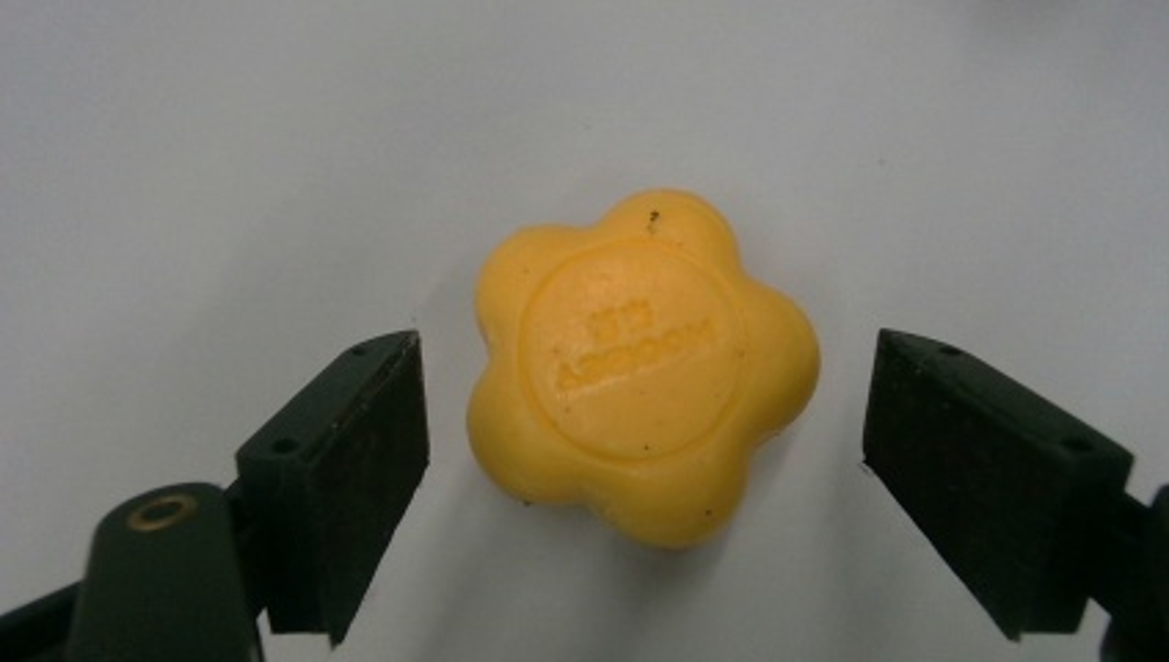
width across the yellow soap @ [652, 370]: 56 mm
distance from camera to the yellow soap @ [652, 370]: 99 mm
